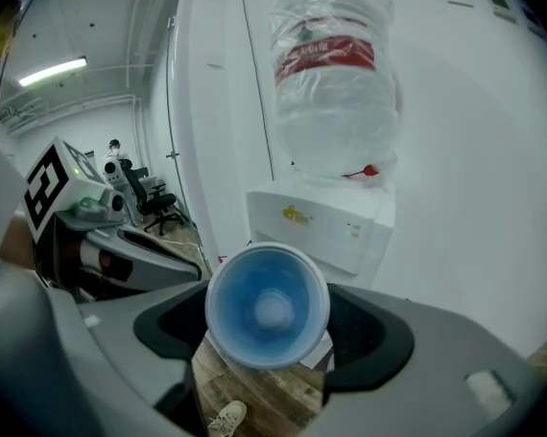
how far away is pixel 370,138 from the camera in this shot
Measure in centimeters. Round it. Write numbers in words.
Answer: nineteen centimetres
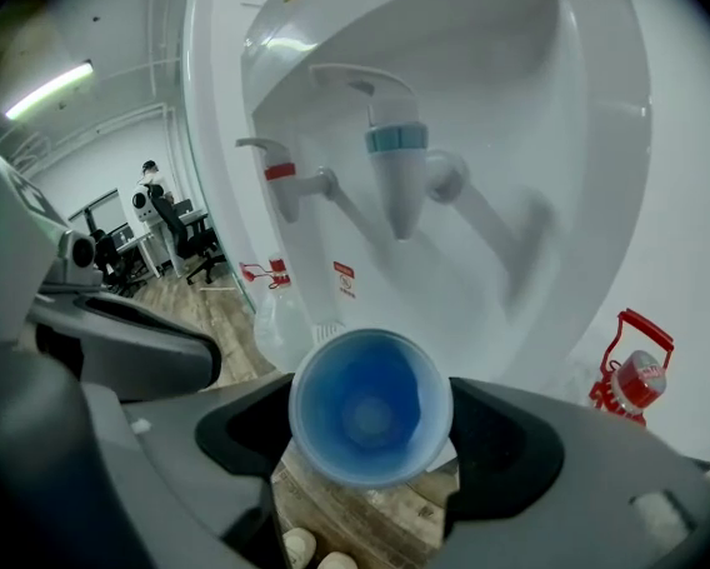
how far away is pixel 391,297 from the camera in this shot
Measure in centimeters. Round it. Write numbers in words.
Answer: seventeen centimetres
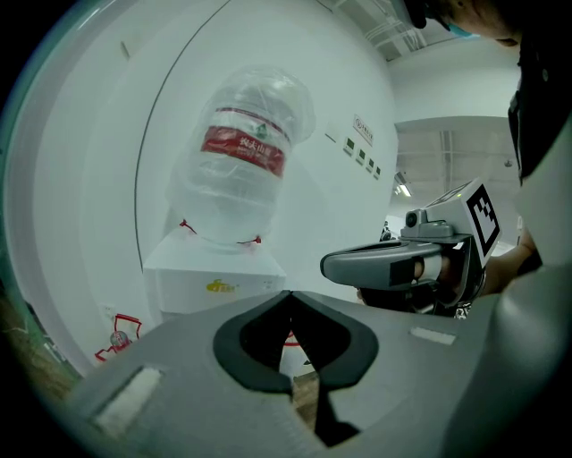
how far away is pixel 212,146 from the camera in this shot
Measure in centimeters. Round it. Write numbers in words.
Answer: twenty-one centimetres
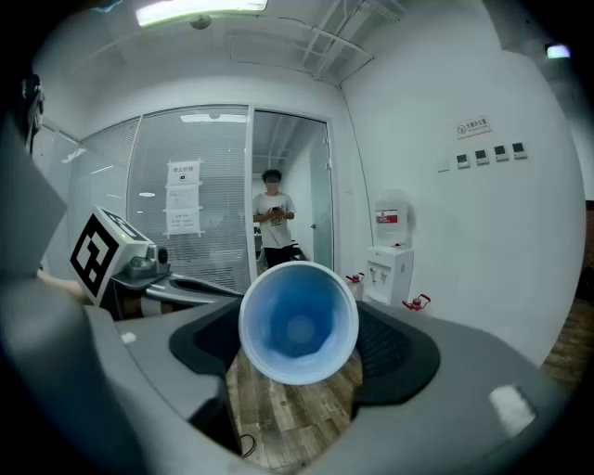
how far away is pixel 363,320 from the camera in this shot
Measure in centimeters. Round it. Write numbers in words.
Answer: seven centimetres
